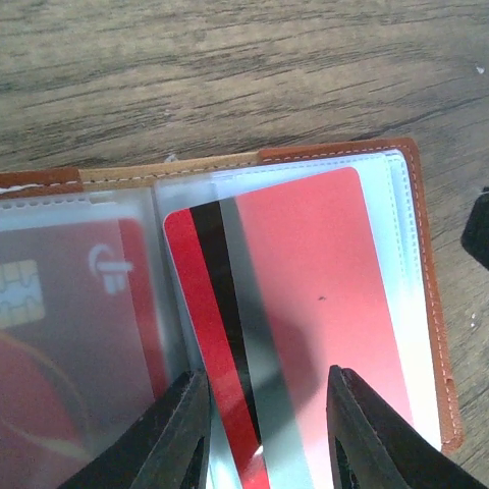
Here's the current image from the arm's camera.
hand lined up w/ the red VIP card located at <277, 264> to within 13 mm? Write 1 for yes and 0 for no.
0
How far ahead along the tool axis is the red VIP card located at <277, 264> from the TCP? Measure in mm. No need to be exact.
15 mm.
